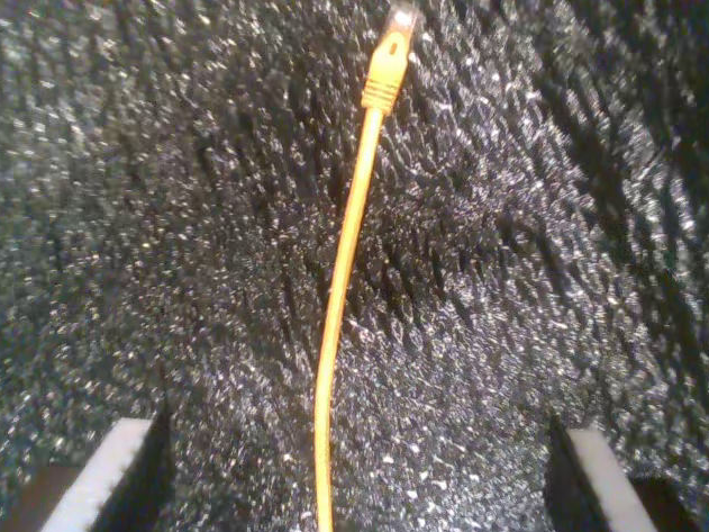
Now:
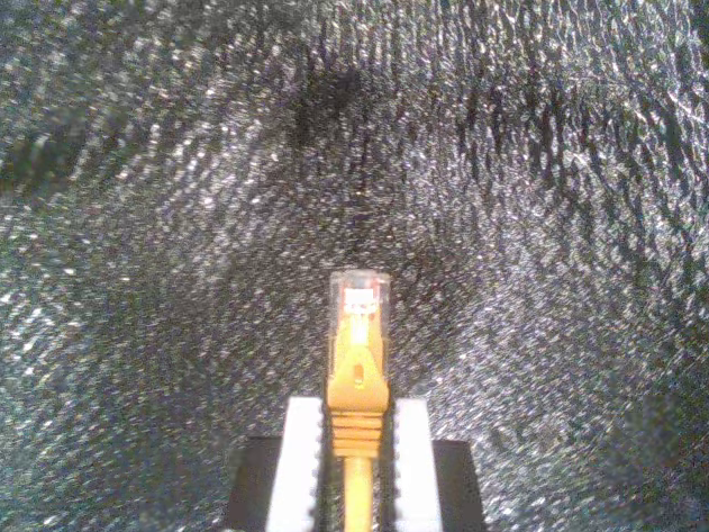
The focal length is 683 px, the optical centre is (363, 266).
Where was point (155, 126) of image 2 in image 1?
out of view
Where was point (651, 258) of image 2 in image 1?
[559, 411]
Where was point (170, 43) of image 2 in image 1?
out of view
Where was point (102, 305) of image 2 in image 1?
out of view
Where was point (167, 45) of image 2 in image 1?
out of view
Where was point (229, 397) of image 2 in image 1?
out of view
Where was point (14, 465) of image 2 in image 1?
out of view
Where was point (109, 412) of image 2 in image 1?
out of view
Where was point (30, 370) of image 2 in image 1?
out of view
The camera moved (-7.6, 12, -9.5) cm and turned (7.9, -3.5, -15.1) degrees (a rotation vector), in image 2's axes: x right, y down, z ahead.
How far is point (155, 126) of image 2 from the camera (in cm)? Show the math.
Match in image 1: out of view, so can't triangulate
Depth ≈ 35.3 cm
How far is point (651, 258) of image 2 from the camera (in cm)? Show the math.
Match in image 1: (559, 411)
Lens distortion: small
With the camera's turn undone = (559, 411) rotated by (-7.9, 3.5, 15.1) degrees = (554, 571)
Disparity in y = 571 - 258 = 313 px
Pixels from centre = 571 - 266 = 305 px
Depth = (focal length · move down - pixels from centre · move ahead) / disparity = (683 · 12 - 305 · (-9.5)) / 313 = (8196 - (-2897.5)) / 313 = 11093.5 / 313 = 35.4 cm
